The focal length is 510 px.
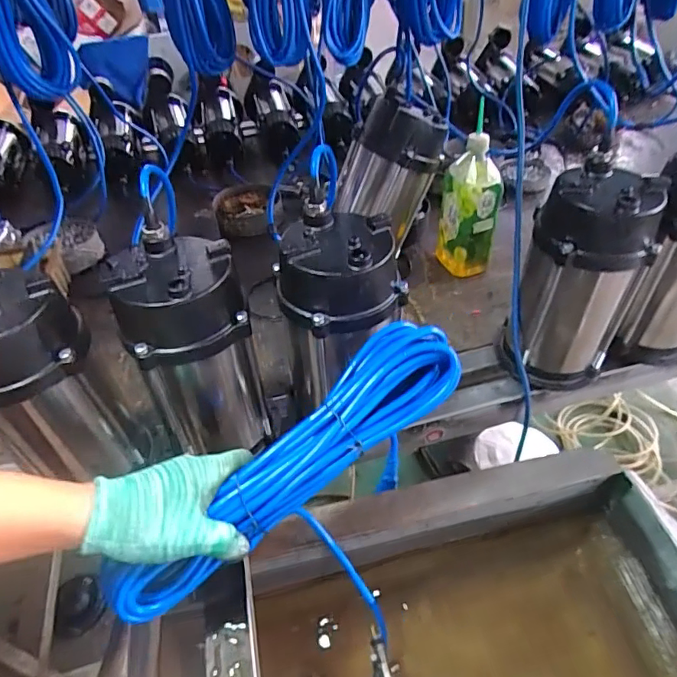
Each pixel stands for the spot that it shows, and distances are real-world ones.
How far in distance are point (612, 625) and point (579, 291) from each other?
399mm

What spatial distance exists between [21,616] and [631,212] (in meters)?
1.58

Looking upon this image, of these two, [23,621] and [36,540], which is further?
[23,621]

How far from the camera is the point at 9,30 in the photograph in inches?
23.10

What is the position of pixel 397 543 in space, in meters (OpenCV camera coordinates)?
(0.068, 0.235, 0.573)

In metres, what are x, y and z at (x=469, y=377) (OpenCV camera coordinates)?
(0.181, 0.054, 0.694)

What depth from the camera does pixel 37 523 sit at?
1.163 feet

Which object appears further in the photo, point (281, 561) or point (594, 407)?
point (594, 407)

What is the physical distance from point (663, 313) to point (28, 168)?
1335 millimetres

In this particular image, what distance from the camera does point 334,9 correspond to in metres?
0.69

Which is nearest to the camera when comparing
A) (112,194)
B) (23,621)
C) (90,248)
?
(90,248)

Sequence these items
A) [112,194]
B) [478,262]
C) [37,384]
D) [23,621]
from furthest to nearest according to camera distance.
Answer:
[23,621] → [112,194] → [478,262] → [37,384]

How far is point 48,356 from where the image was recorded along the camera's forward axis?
0.45 m

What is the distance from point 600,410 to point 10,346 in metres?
1.47

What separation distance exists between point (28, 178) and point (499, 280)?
1.12 metres

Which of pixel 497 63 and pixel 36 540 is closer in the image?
pixel 36 540

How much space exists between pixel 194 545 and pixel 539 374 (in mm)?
463

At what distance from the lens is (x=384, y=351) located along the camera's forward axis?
0.46m

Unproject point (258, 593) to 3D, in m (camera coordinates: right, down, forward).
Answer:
(-0.091, 0.289, 0.569)

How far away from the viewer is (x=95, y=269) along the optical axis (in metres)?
0.94

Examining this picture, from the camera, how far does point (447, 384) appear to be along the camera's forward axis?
0.46 meters

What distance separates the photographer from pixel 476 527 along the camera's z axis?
58.5 cm

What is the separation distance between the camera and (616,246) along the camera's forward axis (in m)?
0.51
